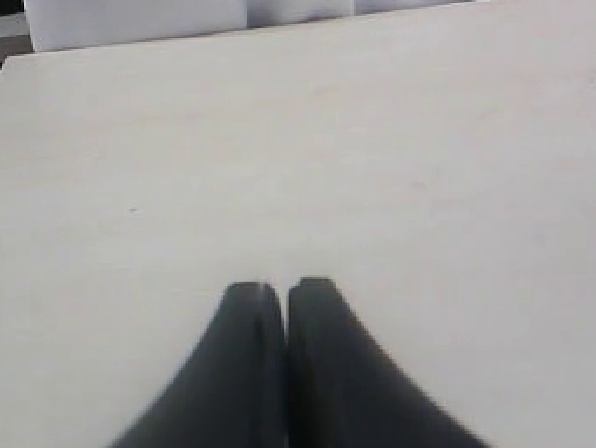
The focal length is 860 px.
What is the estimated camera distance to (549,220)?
444 millimetres

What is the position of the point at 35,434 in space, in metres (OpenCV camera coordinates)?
(-0.109, 0.087, 0.365)

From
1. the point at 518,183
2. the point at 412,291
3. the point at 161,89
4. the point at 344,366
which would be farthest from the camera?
the point at 161,89

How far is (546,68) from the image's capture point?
57.2 cm

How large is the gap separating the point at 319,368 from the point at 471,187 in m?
0.394

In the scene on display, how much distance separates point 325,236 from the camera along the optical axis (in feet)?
1.480

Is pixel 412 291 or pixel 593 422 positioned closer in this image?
pixel 593 422

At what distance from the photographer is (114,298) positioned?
0.429 metres

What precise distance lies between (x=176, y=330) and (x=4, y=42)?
1.365 feet

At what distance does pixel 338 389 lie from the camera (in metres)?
0.086

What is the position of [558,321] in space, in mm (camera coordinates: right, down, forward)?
(114, 42, 387)

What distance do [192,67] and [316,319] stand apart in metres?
0.550

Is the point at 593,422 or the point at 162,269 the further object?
the point at 162,269

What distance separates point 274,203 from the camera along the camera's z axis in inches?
18.89

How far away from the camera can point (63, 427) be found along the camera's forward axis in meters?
0.366

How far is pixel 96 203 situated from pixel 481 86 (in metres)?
0.259

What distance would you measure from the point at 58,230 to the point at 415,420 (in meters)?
0.425

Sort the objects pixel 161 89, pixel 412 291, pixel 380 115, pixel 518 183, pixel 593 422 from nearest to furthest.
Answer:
pixel 593 422, pixel 412 291, pixel 518 183, pixel 380 115, pixel 161 89

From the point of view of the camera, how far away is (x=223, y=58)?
0.640 metres

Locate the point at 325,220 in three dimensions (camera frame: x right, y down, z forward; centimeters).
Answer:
(1.5, -0.2, 46.2)

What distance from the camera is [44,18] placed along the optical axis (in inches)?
26.02

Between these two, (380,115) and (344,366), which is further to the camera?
(380,115)

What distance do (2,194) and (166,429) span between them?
1.542 feet
